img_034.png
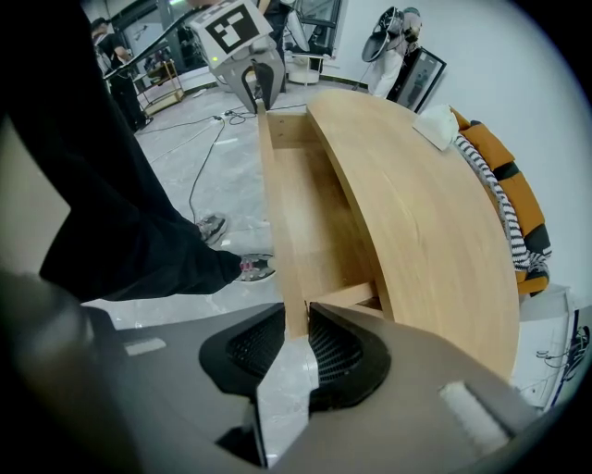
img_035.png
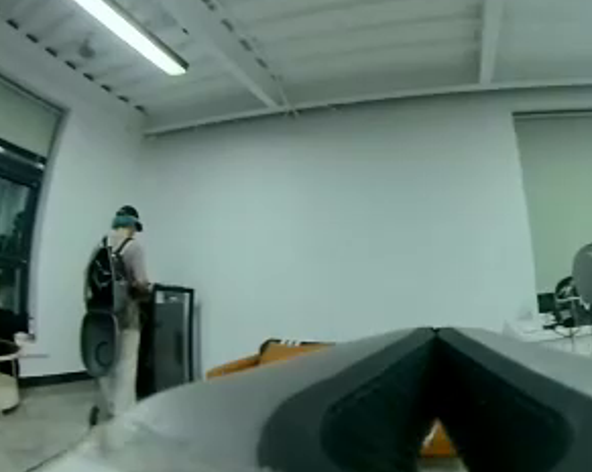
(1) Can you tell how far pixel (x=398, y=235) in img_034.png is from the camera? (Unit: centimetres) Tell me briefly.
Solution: Roughly 11.7 centimeters.
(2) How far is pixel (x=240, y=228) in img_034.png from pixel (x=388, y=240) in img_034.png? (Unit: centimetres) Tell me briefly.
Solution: Close to 56.9 centimeters.
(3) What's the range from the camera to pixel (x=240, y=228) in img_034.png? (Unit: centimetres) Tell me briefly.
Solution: Close to 57.7 centimeters.
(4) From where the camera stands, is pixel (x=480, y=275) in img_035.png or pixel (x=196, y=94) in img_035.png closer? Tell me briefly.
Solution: Closer: pixel (x=480, y=275) in img_035.png
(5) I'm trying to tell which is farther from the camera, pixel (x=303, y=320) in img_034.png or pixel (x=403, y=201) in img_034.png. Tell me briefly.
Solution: Probably pixel (x=403, y=201) in img_034.png.
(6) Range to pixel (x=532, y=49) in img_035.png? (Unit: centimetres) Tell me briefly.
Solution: Maybe 146.3 centimeters.
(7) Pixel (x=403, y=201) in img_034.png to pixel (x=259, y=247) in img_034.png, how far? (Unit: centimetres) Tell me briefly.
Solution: ~51.3 centimeters
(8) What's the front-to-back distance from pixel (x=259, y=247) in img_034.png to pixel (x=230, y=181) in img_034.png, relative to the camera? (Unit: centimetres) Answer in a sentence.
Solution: It's 10.0 centimeters deeper.
